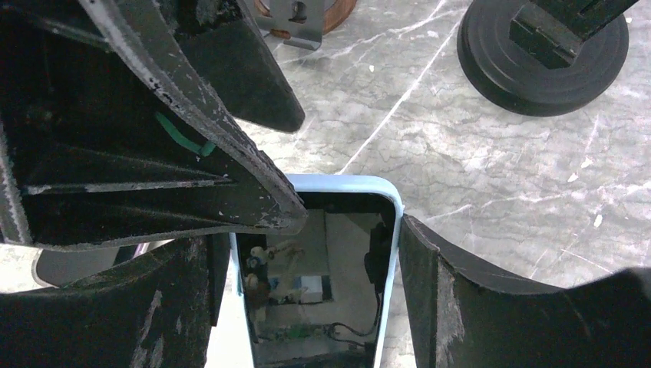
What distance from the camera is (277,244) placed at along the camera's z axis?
0.145 metres

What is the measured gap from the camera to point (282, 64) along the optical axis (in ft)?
0.861

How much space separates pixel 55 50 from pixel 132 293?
0.052 m

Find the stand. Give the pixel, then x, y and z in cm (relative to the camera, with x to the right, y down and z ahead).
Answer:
(546, 62), at (8.3, -4.6, 12.8)

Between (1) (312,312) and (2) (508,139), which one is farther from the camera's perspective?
(2) (508,139)

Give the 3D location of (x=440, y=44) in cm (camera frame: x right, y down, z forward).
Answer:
(8.3, -10.6, 25.4)

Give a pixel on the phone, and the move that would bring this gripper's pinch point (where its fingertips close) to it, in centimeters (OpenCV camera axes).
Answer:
(315, 291), offset (-0.2, 3.2, 0.4)

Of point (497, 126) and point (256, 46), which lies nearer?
point (256, 46)

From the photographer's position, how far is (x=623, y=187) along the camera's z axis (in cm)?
22.2

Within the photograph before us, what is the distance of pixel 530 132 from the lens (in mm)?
235

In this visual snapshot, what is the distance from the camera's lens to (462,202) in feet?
0.752

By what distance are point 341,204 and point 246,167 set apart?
52 mm

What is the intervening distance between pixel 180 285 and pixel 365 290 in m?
0.088

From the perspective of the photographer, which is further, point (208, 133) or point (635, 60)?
point (635, 60)

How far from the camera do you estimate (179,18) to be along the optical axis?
125 millimetres

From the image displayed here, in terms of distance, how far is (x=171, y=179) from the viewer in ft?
0.297

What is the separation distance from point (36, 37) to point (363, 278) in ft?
0.441

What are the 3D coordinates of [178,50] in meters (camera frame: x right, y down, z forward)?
(-0.033, -0.028, 0.070)

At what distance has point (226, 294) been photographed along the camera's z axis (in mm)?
232
